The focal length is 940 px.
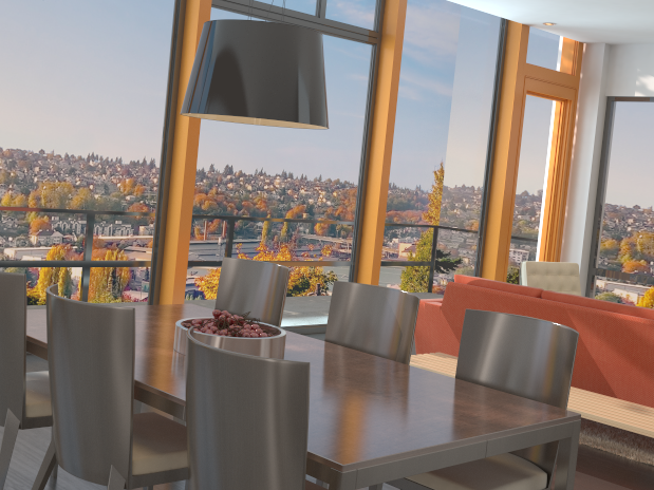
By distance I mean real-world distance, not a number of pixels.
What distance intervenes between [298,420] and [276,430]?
6cm

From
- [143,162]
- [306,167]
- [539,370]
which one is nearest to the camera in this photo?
[539,370]

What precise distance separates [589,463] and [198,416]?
11.0 ft

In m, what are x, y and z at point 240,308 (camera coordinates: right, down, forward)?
(-0.43, 0.32, 4.63)

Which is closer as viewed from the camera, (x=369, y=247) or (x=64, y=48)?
(x=64, y=48)

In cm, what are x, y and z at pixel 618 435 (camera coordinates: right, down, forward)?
(174, 114, 576)

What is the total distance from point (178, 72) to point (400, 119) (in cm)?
266

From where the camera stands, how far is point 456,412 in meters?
3.06

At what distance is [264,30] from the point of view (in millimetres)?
3273

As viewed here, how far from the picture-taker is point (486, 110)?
32.2 feet

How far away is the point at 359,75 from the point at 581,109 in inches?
137

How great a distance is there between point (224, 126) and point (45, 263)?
183 cm

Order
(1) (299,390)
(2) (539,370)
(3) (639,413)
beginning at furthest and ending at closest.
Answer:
(3) (639,413) > (2) (539,370) > (1) (299,390)

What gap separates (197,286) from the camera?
7348mm

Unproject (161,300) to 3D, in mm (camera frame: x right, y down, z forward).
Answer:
(-1256, 419, 7049)

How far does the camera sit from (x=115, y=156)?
6.66m

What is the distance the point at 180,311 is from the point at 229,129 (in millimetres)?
3190

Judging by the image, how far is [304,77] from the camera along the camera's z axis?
131 inches

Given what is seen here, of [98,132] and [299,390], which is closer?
[299,390]

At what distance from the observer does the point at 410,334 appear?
12.7 feet

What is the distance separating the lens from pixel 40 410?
348cm

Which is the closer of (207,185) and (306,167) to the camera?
(207,185)

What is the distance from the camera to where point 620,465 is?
17.2 feet
